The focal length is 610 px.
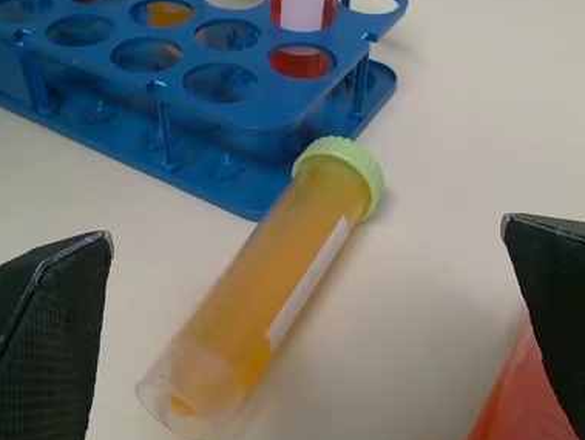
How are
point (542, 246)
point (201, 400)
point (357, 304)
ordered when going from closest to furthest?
point (542, 246)
point (201, 400)
point (357, 304)

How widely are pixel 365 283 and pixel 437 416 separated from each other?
0.05 meters

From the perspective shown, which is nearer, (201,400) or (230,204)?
(201,400)

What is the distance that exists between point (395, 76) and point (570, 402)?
243mm

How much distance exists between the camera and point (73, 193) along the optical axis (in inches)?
9.78

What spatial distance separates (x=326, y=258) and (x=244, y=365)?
1.94 inches

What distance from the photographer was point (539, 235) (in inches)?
3.69

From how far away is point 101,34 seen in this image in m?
0.26

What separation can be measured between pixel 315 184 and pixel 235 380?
80mm

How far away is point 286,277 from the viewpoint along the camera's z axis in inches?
7.66

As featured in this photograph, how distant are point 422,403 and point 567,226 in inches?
4.50

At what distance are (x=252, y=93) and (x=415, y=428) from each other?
128mm

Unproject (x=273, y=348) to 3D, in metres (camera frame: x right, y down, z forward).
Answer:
(-0.006, 0.039, 0.186)

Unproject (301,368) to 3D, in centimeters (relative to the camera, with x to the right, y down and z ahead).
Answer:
(0.3, 4.7, 19.4)

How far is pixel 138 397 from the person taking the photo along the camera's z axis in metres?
0.18

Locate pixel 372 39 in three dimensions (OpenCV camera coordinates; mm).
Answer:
(34, -76, 260)

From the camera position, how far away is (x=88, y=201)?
24.6 cm

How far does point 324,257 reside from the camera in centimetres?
20.6

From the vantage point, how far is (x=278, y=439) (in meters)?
0.18

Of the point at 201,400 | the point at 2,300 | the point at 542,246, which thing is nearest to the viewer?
the point at 2,300

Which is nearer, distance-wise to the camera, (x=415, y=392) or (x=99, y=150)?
(x=415, y=392)

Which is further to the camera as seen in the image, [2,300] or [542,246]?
[542,246]

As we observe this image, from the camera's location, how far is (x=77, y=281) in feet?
0.28
